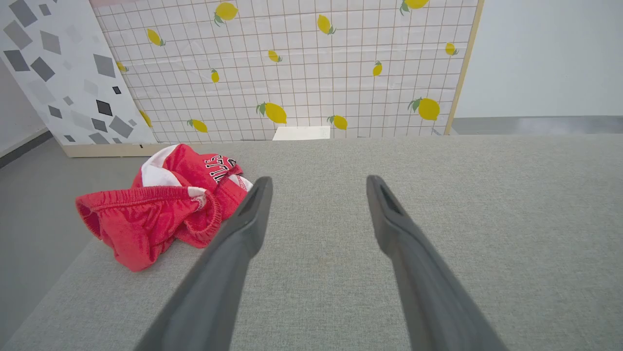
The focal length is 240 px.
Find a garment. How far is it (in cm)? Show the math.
Location: (185, 195)
Endpoints: (145, 162), (191, 245)
Apparent size = √((191 − 145)² + (245 − 162)²) = 95 px
True size ≈ 11.0 cm
Depth = focal length × true size / apparent size = 240 × 11.0 / 95 = 27.8 cm
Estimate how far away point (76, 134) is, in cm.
112.2
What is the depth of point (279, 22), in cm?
76.6
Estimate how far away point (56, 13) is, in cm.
78.3
